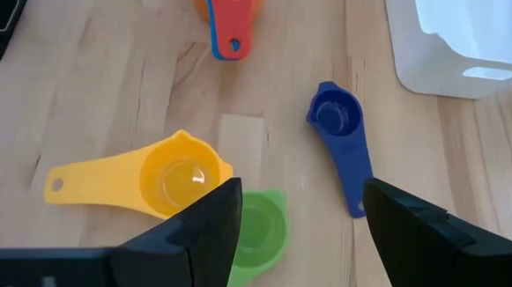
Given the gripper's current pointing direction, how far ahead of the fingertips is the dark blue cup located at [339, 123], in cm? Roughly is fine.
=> 19 centimetres
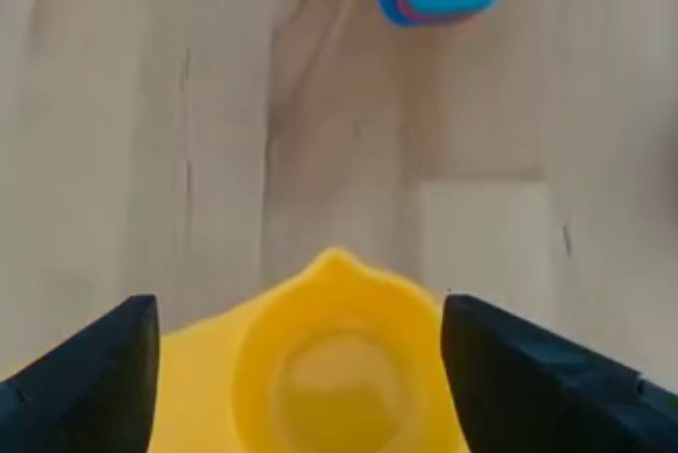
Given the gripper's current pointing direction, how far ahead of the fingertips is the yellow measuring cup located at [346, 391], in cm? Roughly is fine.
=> 7 centimetres
